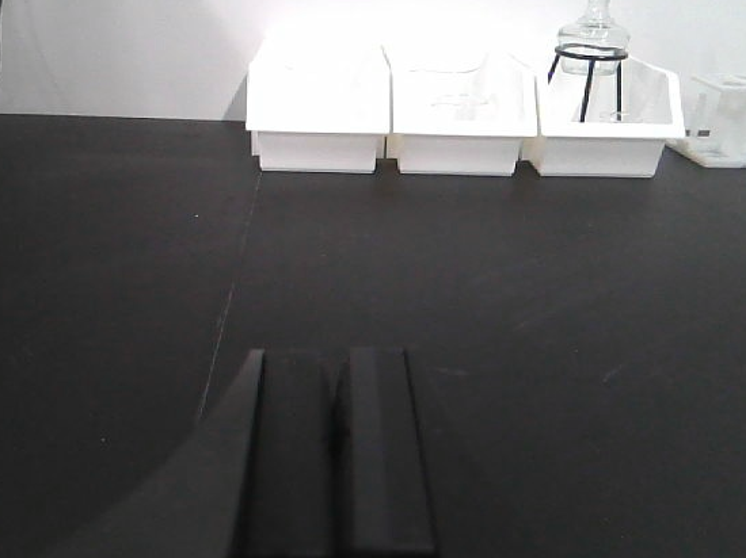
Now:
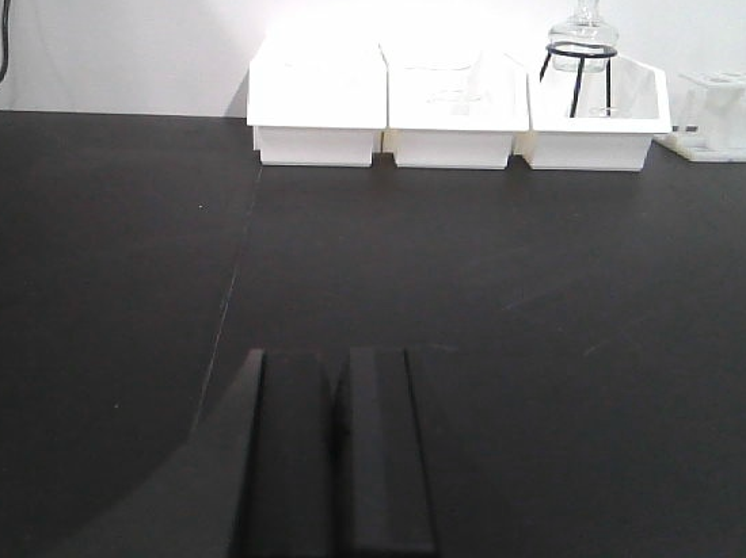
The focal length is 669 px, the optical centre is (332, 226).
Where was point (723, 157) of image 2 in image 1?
[737, 163]
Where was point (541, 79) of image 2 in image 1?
[550, 82]
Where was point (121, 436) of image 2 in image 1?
[107, 471]
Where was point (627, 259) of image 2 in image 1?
[643, 272]
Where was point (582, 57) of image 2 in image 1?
[592, 60]
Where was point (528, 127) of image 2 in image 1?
[536, 133]
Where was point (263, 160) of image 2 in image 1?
[263, 166]
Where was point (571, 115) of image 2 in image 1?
[581, 120]
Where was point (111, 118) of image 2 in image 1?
[107, 122]
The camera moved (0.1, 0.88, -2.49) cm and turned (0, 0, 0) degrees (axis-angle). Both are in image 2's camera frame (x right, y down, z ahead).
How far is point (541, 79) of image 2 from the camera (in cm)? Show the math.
Match in image 1: (550, 82)
Lens distortion: small
Corrected for the turn = (550, 82) rotated by (0, 0, 0) degrees = (550, 82)
Shift in x = 550 - 541 = 9 px, too small to triangulate
Estimated depth: about 80.9 cm
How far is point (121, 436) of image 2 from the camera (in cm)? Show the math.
Match in image 1: (107, 471)
Lens distortion: small
Corrected for the turn = (107, 471) rotated by (0, 0, 0) degrees = (107, 471)
Shift in y = 471 - 436 = 35 px
Pixels from centre = 471 - 226 = 245 px
Depth = (focal length * move down - pixels from centre * move ahead) / shift = (669 * 0.88 - 245 * (-2.49)) / 35 = (588.72 - (-610.05)) / 35 = 1198.77 / 35 = 34.3 cm
